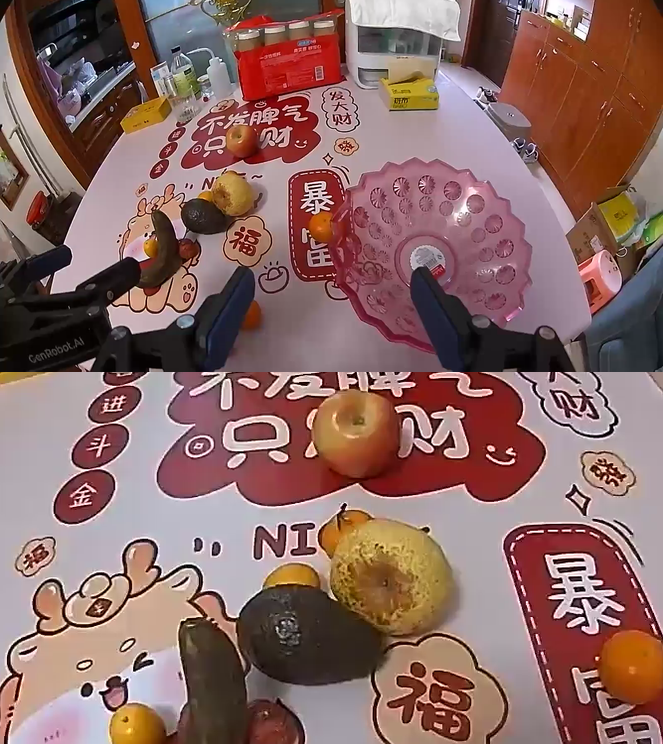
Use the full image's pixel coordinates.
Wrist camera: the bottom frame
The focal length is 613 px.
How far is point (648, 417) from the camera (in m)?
0.521
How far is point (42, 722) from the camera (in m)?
0.345
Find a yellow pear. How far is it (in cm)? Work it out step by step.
Position in the image: (391, 590)
Edges: (331, 563), (454, 594)
Size in pixels = sqrt((454 - 331)^2 + (594 - 563)^2) = 127 px
Actual size: about 7.3 cm
Depth = focal length * actual size / size in pixels = 613 * 7.3 / 127 = 35.2 cm
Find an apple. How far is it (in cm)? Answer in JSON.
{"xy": [358, 434], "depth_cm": 42.5}
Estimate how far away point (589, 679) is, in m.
0.365
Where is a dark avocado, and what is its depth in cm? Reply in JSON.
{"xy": [307, 637], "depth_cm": 33.0}
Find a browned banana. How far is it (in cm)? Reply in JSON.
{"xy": [193, 739], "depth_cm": 29.4}
